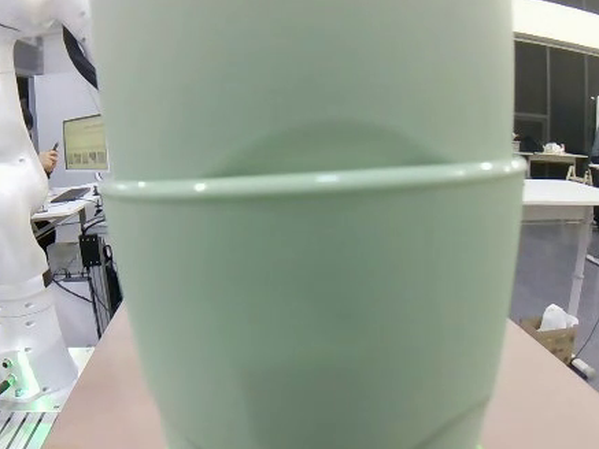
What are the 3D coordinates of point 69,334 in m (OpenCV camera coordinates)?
(-1.260, 0.581, 2.432)

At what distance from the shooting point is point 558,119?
596.8 centimetres

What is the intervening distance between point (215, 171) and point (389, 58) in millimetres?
26

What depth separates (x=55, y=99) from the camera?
553.1cm

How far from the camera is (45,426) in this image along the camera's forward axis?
0.659m

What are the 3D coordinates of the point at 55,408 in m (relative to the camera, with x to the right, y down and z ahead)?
(-0.407, 0.298, 0.705)

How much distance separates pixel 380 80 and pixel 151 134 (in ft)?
0.101

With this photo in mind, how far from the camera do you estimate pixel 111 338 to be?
66.7 cm

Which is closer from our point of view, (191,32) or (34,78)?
(191,32)

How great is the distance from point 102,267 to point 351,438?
255.2cm

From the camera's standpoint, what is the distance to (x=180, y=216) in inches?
2.43

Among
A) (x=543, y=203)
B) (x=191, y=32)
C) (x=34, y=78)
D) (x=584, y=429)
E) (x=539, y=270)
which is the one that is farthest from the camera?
(x=34, y=78)

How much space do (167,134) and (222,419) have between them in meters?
0.043

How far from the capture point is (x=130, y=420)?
46.5 centimetres

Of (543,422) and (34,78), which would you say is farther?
(34,78)

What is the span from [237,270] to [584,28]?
737.8 centimetres

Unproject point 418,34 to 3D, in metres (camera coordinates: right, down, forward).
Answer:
(0.015, -0.024, 0.057)

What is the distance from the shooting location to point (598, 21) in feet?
18.417

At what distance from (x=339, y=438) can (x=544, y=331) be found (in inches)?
98.11

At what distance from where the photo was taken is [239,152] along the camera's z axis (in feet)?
0.199

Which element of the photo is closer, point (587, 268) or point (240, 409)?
point (240, 409)

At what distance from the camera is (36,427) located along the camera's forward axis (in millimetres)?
654

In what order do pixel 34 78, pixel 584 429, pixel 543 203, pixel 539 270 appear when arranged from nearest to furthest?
1. pixel 584 429
2. pixel 543 203
3. pixel 539 270
4. pixel 34 78
